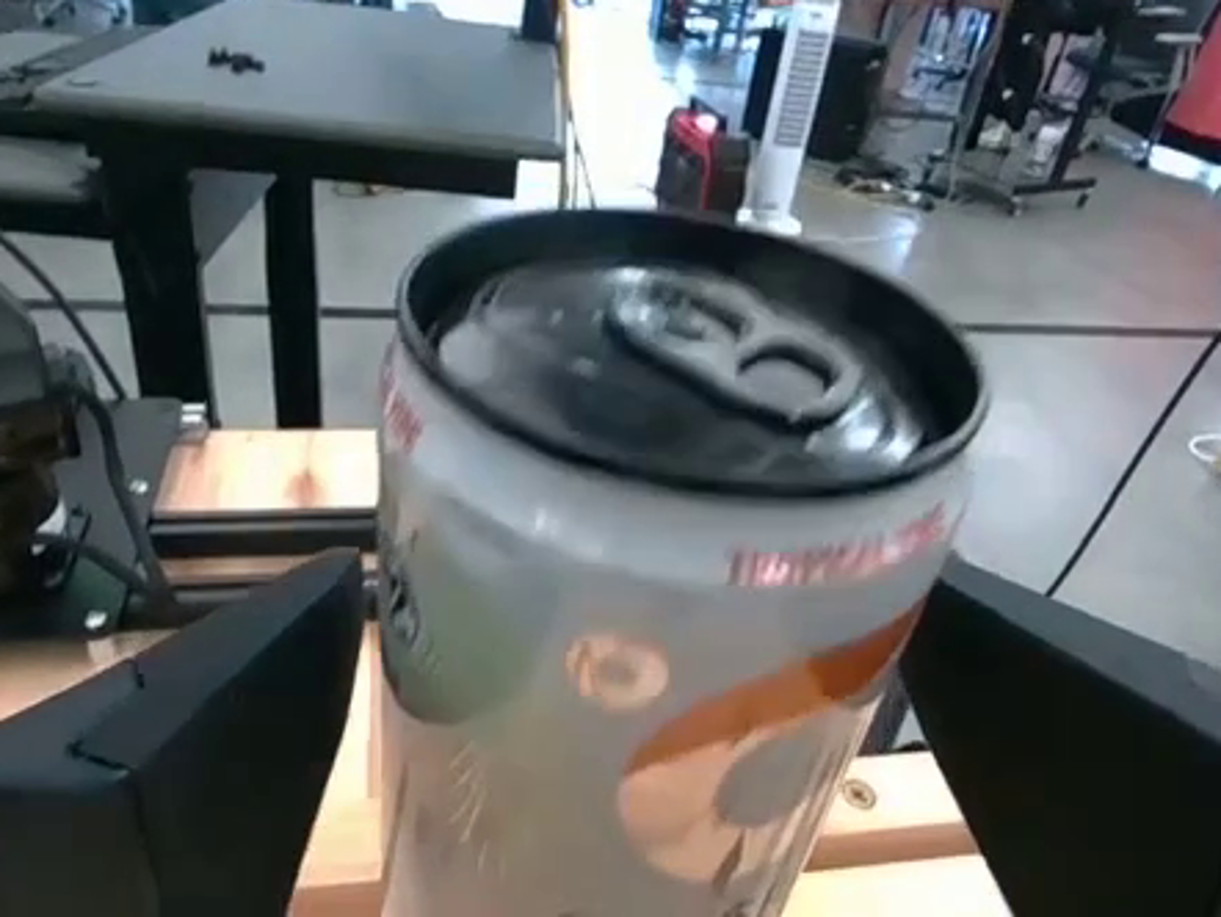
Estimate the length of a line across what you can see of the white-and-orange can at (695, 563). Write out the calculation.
Physical size ≈ 5.1 cm
Edge pixels: (379, 563), (943, 563)
Apparent size = 943 − 379 = 564 px
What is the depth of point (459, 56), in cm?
102.5
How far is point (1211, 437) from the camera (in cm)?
252.2
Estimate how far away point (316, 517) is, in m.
0.518
